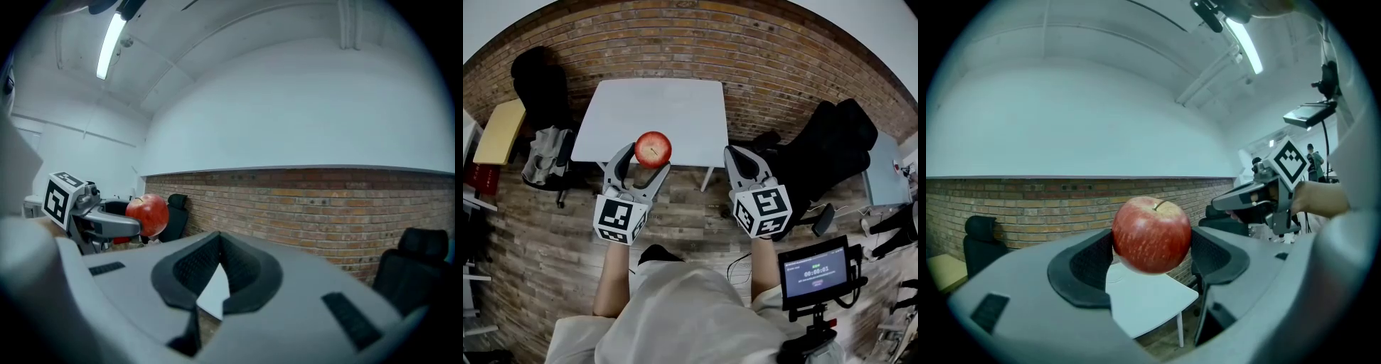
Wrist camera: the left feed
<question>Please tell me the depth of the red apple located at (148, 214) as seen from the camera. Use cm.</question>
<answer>Around 15.3 cm.</answer>
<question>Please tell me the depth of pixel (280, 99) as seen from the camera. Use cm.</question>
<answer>Around 66.7 cm.</answer>
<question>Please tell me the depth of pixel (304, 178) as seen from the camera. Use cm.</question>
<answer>Around 65.6 cm.</answer>
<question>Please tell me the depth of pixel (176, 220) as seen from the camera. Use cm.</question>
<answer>Around 106.0 cm.</answer>
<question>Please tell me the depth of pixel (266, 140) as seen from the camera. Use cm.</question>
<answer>Around 70.0 cm.</answer>
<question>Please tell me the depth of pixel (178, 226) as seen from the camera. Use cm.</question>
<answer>Around 102.0 cm.</answer>
